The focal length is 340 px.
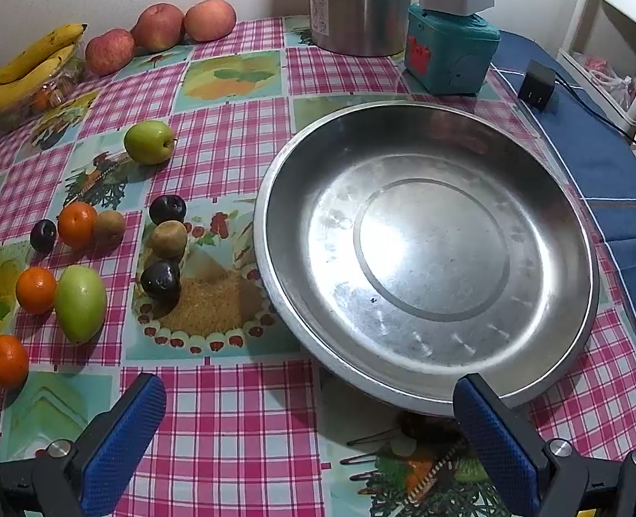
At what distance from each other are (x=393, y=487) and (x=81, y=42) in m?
0.649

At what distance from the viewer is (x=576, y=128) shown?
0.297 meters

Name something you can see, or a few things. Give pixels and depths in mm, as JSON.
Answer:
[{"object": "teal box", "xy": [453, 49], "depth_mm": 254}, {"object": "charger", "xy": [537, 85], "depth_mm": 287}, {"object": "empty steel plate", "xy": [426, 253], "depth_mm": 215}]

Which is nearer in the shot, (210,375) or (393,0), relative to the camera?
(210,375)

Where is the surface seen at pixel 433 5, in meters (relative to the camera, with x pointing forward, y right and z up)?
(0.232, 0.107, 0.233)

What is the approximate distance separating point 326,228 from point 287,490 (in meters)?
0.160

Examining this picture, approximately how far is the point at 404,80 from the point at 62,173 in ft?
1.227

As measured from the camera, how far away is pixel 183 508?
12.9 cm

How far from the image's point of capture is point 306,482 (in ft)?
0.459

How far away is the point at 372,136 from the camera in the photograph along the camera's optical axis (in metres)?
0.251

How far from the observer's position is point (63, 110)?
33.7 centimetres

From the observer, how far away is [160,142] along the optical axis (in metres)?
0.239

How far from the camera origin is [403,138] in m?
0.256

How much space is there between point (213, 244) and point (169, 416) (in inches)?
4.52

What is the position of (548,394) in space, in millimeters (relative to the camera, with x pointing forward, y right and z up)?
(157, 140, -79)

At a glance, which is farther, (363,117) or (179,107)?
(179,107)

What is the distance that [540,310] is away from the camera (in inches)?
7.37

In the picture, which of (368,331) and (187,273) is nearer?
(368,331)
